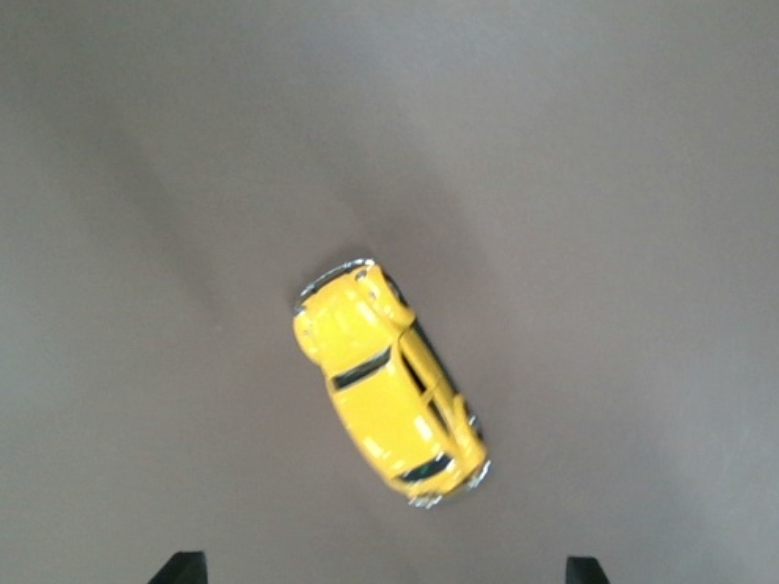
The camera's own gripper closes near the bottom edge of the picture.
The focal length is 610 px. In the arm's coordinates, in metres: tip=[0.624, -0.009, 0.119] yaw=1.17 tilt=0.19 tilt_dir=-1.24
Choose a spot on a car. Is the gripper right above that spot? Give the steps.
Car: at (389, 384)
Spot straight below the gripper: (431, 446)
Offset right in the image: about -0.017 m
Offset up in the image: about 0.027 m
Image right, in the arm's axes = (cos(yaw), sin(yaw)) = (cos(1.17), sin(1.17)) = (0.390, 0.921)
Image up, in the arm's axes = (-sin(yaw), cos(yaw)) = (-0.921, 0.390)
Move = offset right * image right + offset up * image up = -0.017 * (0.390, 0.921) + 0.027 * (-0.921, 0.390) = (-0.031, -0.005) m
Target = tip + move = (0.624, -0.009) + (-0.031, -0.005) = (0.593, -0.014) m
Distance to move = sqrt((-0.031)^2 + (-0.005)^2) = 0.031 m
Lined up (within 0.02 m)? 0.031 >= 0.02, so no
